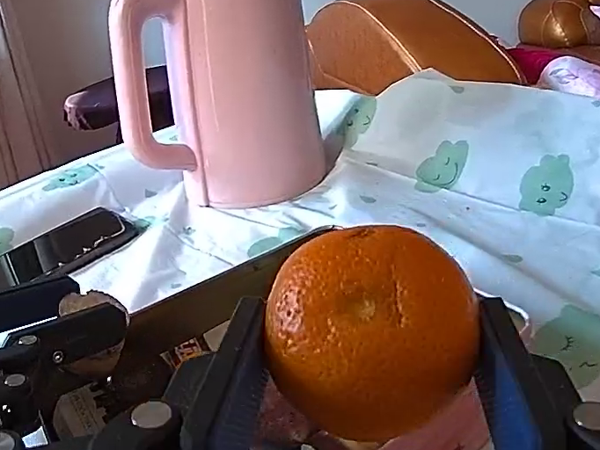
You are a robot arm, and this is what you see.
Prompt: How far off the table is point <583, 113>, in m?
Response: About 0.051m.

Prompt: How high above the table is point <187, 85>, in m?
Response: About 0.101m.

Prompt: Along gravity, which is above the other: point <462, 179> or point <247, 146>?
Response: Point <247, 146>.

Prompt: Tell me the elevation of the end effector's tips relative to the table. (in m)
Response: About 0.115m.

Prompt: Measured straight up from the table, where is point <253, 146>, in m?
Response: About 0.042m.

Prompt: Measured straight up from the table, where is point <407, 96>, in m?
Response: About 0.050m.

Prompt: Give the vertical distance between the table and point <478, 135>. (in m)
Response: About 0.030m.

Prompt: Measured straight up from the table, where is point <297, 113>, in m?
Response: About 0.060m.

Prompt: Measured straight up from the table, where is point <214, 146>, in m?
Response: About 0.047m.

